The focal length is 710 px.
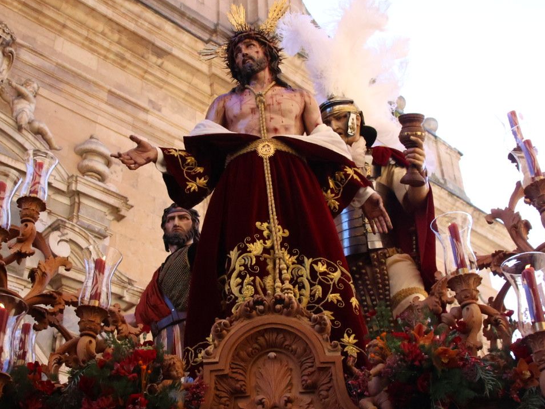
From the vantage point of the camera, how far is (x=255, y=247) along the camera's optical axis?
11.3 feet

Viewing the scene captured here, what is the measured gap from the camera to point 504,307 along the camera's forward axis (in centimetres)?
359

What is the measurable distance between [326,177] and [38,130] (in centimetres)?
473

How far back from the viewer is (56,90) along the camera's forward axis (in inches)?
329

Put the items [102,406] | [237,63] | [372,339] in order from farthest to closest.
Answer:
[237,63] → [372,339] → [102,406]

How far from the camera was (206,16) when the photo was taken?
448 inches

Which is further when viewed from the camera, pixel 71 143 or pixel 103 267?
pixel 71 143

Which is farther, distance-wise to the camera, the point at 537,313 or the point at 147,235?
the point at 147,235

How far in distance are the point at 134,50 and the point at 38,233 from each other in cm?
637

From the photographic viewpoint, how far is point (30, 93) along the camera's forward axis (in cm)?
784

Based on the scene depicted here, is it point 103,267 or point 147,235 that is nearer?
point 103,267

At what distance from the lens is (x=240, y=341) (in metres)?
2.75

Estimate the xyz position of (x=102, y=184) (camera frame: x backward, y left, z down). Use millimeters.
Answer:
(-7979, 1933, -232)

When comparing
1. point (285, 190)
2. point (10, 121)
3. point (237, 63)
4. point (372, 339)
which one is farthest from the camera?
point (10, 121)

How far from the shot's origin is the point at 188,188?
3.93m

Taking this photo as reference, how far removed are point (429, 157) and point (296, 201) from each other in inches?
71.6

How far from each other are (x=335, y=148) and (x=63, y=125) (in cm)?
509

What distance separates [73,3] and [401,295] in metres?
6.56

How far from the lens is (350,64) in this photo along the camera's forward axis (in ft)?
17.8

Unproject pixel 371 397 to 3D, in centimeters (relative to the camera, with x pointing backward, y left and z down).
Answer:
(-262, -36, 71)

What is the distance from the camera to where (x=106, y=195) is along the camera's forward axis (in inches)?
310

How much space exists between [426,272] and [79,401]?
95.5 inches

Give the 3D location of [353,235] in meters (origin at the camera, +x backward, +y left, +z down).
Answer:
(-4.60, -0.53, 0.20)
